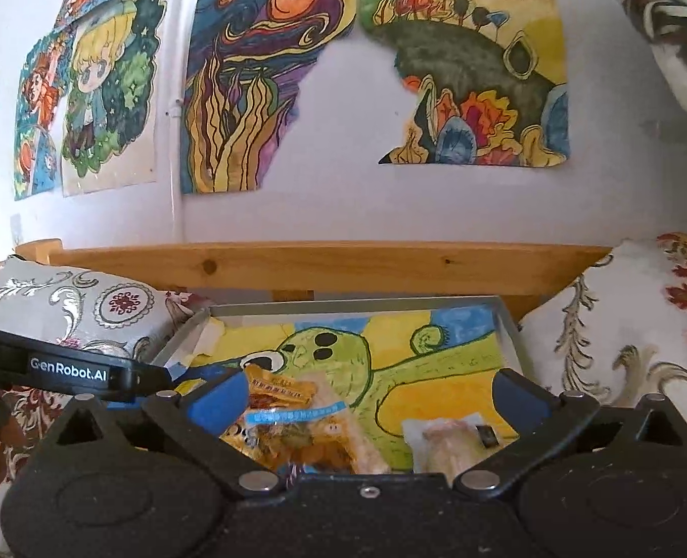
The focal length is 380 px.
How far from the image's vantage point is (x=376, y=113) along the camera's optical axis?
0.431 metres

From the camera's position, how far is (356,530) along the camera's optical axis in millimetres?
45

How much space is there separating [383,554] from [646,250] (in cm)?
33.7

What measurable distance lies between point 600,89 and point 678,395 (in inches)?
15.58

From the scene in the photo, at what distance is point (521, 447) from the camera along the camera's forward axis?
0.205 feet

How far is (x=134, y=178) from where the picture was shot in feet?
1.715

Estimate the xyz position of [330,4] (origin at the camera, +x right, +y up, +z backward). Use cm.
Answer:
(-2.4, 36.2, -40.4)

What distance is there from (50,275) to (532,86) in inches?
25.61

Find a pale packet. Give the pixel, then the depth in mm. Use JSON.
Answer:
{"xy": [450, 440], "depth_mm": 200}

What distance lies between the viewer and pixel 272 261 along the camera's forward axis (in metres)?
0.432

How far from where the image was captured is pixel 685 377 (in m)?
0.151

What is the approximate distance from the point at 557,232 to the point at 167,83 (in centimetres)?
59.0

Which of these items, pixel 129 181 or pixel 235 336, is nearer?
pixel 235 336

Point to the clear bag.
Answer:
(311, 430)

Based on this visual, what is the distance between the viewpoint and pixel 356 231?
471mm

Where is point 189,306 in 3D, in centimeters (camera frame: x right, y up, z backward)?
(-19.7, -3.4, -45.3)

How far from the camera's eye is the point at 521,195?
0.415 metres

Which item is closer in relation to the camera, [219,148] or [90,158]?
[219,148]

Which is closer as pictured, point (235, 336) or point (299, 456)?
point (299, 456)
